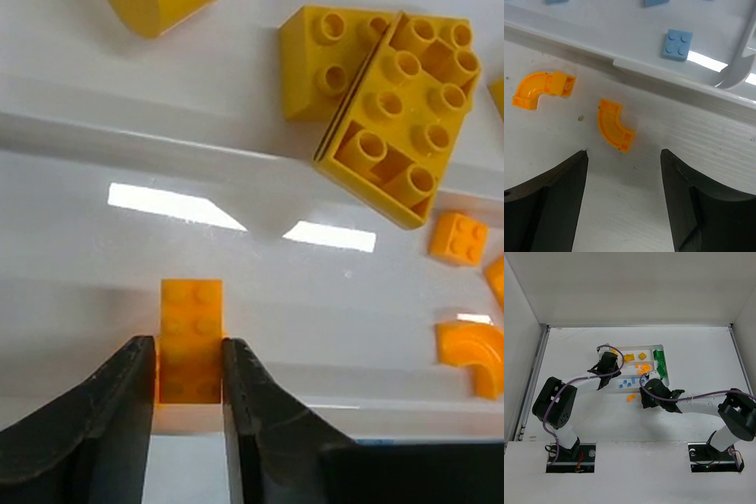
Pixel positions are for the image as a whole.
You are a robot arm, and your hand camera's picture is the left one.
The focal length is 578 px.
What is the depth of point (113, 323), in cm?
18.3
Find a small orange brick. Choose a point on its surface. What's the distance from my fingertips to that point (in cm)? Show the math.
Where the fingertips would meet: at (195, 349), depth ≈ 14.9 cm
Small orange brick: at (190, 343), depth ≈ 14.5 cm
Ahead = object depth - fingertip depth = 14.5 - 14.9 = -0.4 cm
Right of the fingertips ≈ -0.1 cm
Down from the fingertips ≈ -0.2 cm
Distance = √(ahead² + right² + down²) = √((-0.4)² + (-0.1)² + (-0.2)²) = 0.5 cm
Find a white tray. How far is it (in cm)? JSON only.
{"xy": [61, 242], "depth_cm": 17.8}
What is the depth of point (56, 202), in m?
0.176
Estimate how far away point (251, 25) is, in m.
0.192
